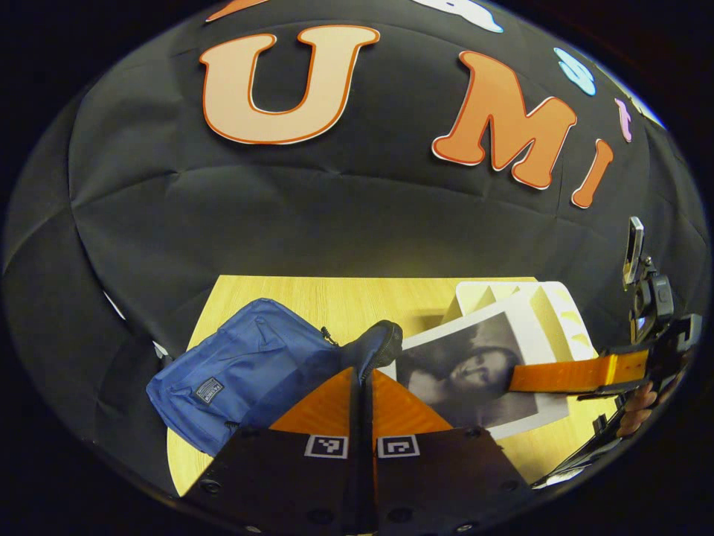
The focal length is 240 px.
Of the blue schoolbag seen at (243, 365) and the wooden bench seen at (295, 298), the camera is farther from the wooden bench.
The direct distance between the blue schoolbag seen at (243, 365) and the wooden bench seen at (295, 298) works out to 0.280 m.
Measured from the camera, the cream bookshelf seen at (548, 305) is 0.367 m away.
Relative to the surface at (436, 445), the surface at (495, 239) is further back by 0.523 m.
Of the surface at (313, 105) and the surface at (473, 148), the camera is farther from the surface at (473, 148).
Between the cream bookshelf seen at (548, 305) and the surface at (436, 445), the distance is 0.482 m.
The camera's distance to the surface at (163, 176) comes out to 0.343 m.
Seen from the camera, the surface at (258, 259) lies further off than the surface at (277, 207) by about 0.102 m.
